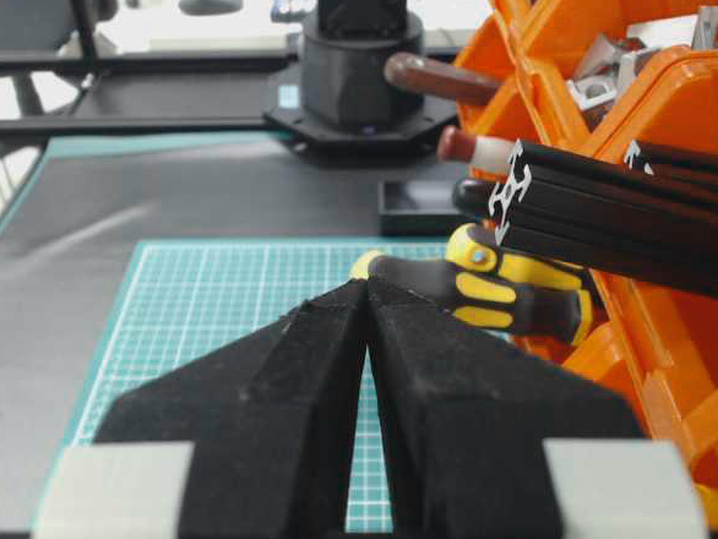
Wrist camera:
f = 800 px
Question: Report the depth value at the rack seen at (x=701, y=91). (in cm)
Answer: 21.0 centimetres

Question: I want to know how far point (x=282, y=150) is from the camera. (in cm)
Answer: 66.4 centimetres

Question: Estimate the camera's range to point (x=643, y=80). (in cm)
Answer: 22.3 centimetres

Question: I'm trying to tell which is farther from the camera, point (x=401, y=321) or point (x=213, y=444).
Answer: point (x=401, y=321)

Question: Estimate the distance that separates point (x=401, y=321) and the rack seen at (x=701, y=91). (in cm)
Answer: 13.7 centimetres

